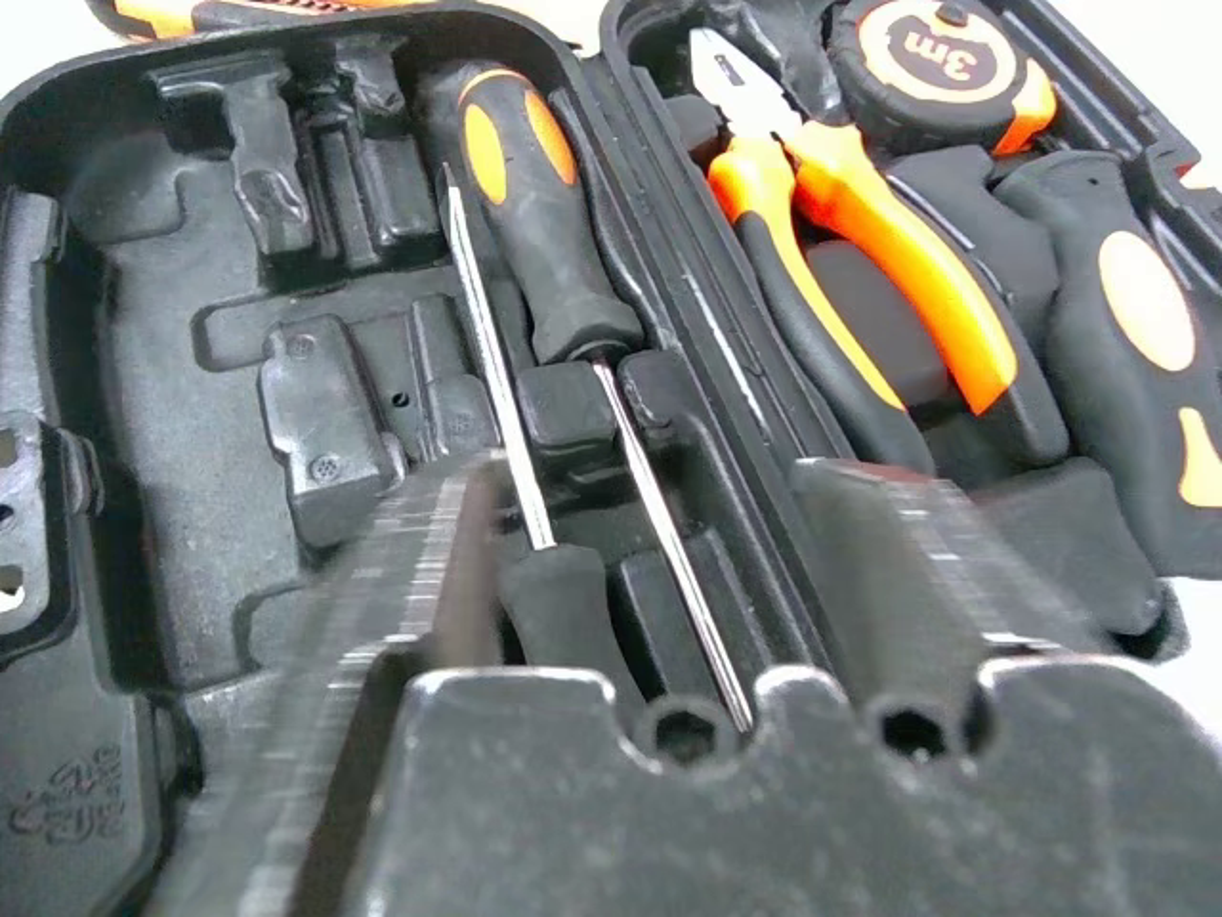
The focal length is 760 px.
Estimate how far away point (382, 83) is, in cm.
19.4
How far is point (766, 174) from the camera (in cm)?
18.2
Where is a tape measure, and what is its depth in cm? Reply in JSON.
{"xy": [930, 71], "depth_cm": 20.8}
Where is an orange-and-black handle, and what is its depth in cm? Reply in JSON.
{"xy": [1131, 362], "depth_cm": 16.5}
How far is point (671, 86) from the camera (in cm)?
21.3
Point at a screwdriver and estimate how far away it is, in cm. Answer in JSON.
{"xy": [516, 144], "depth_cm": 18.0}
